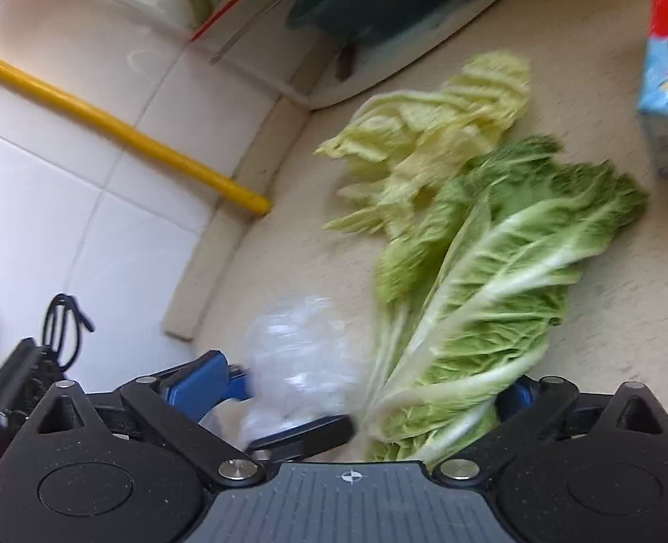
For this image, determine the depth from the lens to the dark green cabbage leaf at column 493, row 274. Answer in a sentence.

The range from the camera to the dark green cabbage leaf at column 493, row 274 is 103 mm.

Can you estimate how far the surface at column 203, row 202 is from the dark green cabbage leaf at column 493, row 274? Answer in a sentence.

The straight-line distance between the dark green cabbage leaf at column 493, row 274 and the surface at column 203, row 202 is 366 mm.

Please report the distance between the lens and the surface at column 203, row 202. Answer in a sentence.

In camera coordinates, the surface at column 203, row 202 has a depth of 403 mm.

